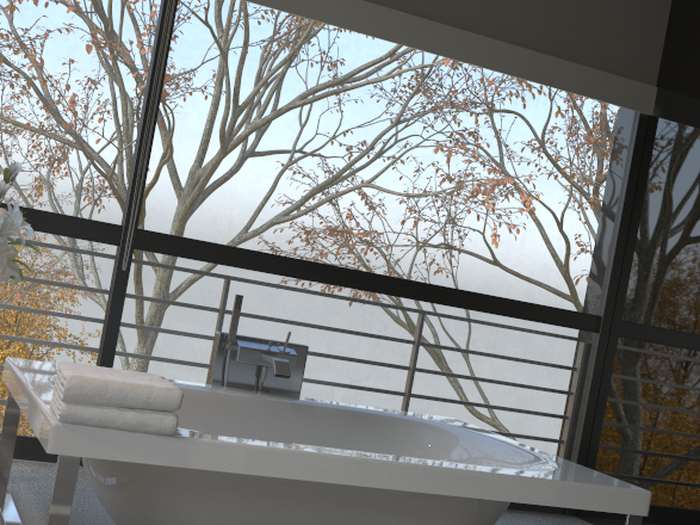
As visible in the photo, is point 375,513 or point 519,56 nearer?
point 375,513

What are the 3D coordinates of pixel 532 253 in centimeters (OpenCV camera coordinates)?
(129, -6, 755)

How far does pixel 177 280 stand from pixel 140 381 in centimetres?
348

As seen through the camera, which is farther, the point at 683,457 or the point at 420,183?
the point at 420,183

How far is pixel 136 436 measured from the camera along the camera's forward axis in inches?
110

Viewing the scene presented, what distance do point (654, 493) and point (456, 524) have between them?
203 cm

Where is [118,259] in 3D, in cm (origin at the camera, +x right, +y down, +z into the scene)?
(-102, -1, 464)

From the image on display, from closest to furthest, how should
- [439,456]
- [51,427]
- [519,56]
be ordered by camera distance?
1. [51,427]
2. [439,456]
3. [519,56]

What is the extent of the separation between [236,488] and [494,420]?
17.7 m

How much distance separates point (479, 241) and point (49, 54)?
10.1 feet

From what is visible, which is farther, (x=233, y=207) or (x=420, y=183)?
(x=420, y=183)

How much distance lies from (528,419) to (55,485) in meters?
5.20

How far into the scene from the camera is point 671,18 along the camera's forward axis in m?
5.71

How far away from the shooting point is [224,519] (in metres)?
3.20

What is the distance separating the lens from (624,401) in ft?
18.0

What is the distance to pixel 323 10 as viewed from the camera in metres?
4.94

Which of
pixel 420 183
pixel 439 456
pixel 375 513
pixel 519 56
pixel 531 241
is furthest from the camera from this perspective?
pixel 531 241

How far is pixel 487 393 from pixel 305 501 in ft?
13.7

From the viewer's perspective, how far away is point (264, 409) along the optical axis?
163 inches

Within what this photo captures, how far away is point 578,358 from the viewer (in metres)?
9.73

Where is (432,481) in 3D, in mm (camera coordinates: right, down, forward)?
(246, 655, 3155)

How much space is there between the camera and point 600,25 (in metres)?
5.57

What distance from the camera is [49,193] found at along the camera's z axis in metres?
20.1
